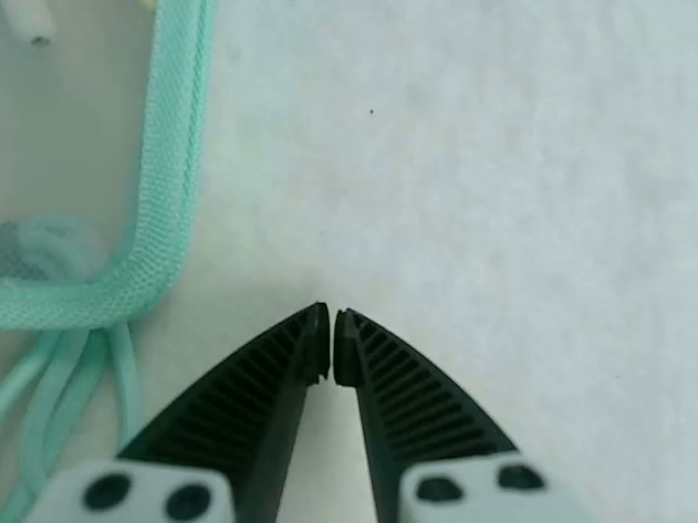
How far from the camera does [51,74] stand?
0.163 m

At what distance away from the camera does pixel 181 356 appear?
0.147m

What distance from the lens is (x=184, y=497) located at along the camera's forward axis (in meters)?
0.071

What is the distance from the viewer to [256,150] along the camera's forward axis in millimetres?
155

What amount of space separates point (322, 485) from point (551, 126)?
0.406 ft

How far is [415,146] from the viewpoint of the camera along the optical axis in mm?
151

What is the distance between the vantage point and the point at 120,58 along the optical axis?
16.2 cm

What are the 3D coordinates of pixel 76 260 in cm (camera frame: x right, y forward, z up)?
(-8.1, 15.2, 0.0)

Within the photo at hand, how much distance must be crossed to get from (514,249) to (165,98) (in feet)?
0.361

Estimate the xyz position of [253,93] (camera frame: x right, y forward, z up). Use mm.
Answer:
(-30, 157, 53)

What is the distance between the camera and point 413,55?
15.5 cm

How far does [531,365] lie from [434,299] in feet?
0.108

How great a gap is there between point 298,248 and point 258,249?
0.039 feet

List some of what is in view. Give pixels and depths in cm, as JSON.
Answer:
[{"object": "pouch", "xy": [174, 160], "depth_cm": 14.3}]

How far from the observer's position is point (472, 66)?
0.153m
